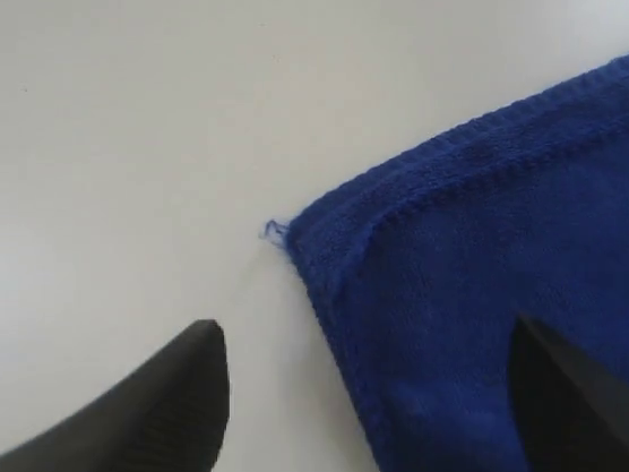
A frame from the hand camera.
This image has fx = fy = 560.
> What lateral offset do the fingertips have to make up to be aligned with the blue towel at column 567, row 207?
5.5 cm right
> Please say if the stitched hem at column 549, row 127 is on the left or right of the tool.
Right
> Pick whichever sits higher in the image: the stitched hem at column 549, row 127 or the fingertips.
The stitched hem at column 549, row 127
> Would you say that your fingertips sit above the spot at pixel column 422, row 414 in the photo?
Yes
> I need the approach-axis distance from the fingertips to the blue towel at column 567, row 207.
4.4 cm
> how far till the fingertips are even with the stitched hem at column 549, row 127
5.9 cm
